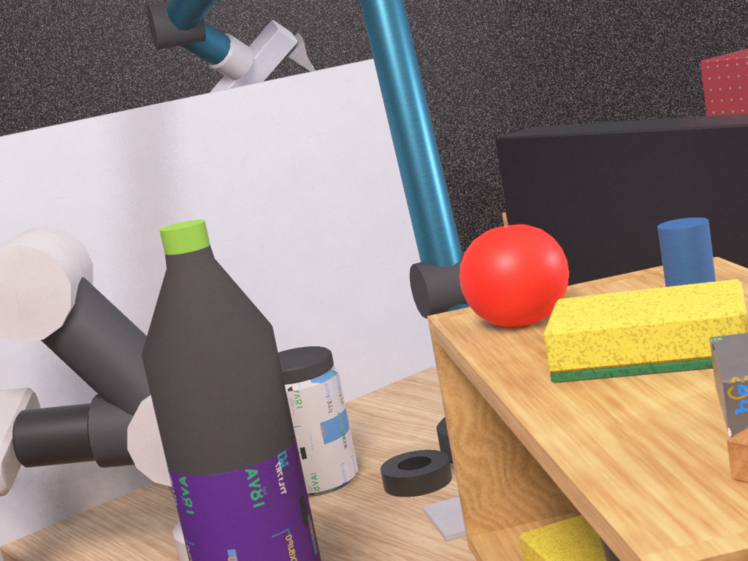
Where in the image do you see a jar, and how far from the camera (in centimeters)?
(318, 418), 108.9 centimeters

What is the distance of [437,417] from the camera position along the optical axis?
126.0cm

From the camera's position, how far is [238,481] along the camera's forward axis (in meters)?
0.762

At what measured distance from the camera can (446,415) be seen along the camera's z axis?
2.997 ft

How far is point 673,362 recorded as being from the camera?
67.9cm

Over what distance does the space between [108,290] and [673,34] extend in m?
2.721

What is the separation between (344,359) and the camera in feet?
4.472

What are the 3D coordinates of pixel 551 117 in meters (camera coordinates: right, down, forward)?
(0.528, -0.487, 3.542)

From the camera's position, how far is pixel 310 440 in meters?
1.090

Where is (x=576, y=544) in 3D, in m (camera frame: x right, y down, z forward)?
(0.138, 0.180, 0.808)

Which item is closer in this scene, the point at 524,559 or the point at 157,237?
the point at 524,559

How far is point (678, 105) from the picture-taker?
357.3 centimetres

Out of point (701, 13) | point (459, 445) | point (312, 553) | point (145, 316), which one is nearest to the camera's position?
point (312, 553)

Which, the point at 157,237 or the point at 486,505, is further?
the point at 157,237

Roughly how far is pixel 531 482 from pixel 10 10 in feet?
9.238

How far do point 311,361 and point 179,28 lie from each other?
1.562 feet

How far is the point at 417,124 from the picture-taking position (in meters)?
1.080

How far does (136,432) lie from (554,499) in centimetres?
33.1
